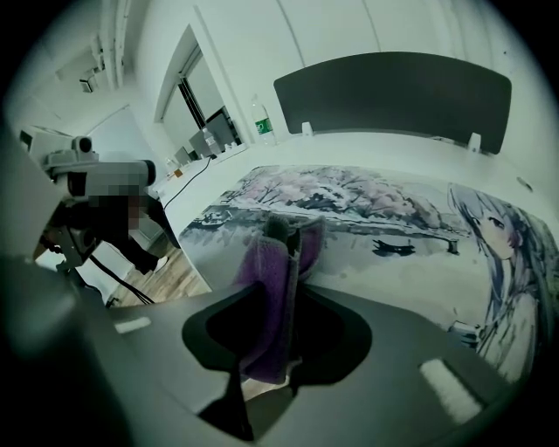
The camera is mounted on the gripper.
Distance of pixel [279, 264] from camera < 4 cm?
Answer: No.
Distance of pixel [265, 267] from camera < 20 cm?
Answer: Yes.
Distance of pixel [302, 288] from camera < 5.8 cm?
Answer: No.
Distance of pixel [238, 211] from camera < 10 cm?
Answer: No.
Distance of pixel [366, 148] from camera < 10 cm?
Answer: No.
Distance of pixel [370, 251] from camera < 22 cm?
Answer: Yes.
